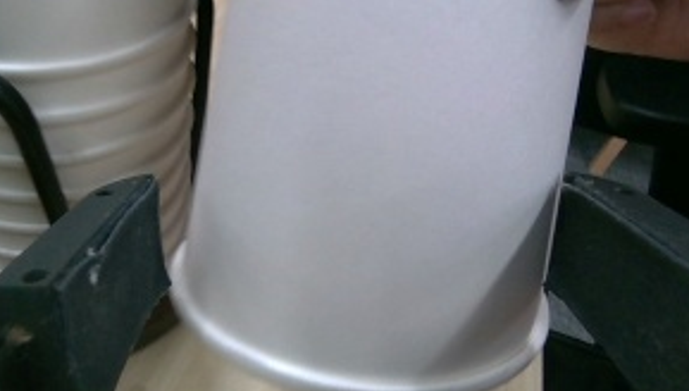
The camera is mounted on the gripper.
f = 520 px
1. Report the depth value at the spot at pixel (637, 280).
2.9 inches.
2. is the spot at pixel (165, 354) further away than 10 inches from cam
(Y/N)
N.
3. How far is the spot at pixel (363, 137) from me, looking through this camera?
3.2 inches, roughly.
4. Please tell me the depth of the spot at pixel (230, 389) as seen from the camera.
Its depth is about 7.9 inches.
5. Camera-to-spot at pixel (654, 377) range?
2.9 inches or so.
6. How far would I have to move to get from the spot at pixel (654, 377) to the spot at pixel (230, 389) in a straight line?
Around 6.3 inches.
